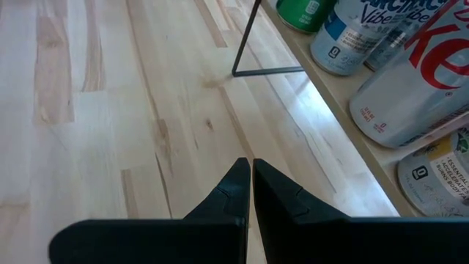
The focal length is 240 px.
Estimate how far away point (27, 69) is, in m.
0.327
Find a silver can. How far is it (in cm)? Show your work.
Position in the image: (412, 97)
Opposite edges: (401, 51), (462, 113)
Size in the image = sqrt((462 - 401)**2 + (113 - 51)**2) = 87 px
True size ~ 5.7 cm
Depth = focal length * true size / size in the image = 240 * 5.7 / 87 = 15.7 cm
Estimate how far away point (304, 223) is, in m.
0.055
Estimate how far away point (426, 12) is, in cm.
19.1
